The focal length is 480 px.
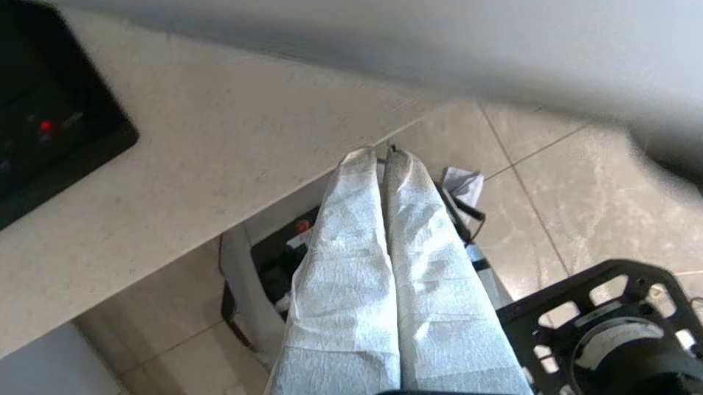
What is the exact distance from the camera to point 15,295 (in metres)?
0.397

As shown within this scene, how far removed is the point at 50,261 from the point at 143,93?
169mm

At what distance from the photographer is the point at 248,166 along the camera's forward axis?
0.362m

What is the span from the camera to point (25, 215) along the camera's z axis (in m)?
0.373

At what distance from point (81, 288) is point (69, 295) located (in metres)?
0.013

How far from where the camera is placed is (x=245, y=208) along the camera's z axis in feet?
1.225

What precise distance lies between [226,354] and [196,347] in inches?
2.73

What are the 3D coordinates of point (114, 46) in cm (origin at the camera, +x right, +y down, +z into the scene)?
(-17.0, -10.8, 33.2)

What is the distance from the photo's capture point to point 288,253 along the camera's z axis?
0.910 meters

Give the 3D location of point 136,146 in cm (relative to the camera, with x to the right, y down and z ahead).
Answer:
(-16.5, -3.9, 35.6)

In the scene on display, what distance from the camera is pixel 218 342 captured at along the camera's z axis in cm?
107.4

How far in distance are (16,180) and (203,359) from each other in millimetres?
825

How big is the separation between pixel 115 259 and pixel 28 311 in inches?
3.93

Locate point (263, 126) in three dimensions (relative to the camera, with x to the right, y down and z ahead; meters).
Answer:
(-0.066, -0.053, 0.352)

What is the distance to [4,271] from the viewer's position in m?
0.390

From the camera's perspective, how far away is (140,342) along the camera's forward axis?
1084 mm

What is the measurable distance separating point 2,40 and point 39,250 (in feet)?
0.547

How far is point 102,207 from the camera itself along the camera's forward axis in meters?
0.371
